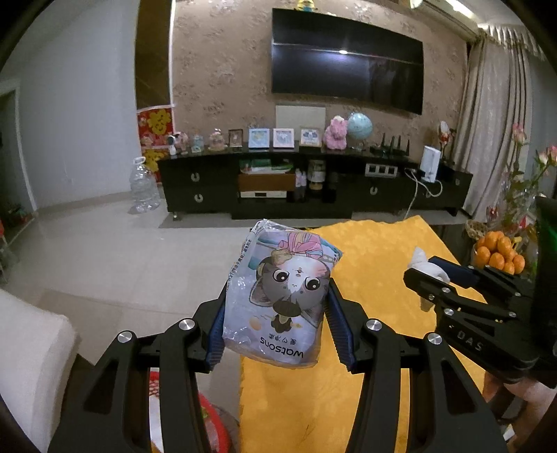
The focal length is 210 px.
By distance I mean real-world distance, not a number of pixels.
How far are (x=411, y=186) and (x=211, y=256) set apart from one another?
52.52 inches

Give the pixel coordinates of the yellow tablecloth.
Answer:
(375, 257)

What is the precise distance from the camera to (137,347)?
0.06 metres

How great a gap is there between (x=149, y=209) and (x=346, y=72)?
1.81 meters

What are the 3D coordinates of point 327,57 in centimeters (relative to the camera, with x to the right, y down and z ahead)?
(33.3, -118.2, 108.0)

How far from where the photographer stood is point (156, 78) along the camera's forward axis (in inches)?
44.45

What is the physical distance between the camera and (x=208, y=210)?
1.43 meters

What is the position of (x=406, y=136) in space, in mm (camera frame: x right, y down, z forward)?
(1122, -835, 1502)

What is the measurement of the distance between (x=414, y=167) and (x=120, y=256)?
1.97 meters

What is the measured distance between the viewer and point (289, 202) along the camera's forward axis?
4.388 ft

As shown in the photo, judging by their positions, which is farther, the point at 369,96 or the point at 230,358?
the point at 369,96

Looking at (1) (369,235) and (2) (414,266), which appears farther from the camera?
(1) (369,235)

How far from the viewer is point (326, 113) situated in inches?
55.84

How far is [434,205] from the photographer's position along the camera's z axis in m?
1.29

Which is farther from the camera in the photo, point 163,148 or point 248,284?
point 163,148

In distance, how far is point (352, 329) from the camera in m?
0.07

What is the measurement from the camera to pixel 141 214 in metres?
1.46

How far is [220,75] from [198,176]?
0.81 meters
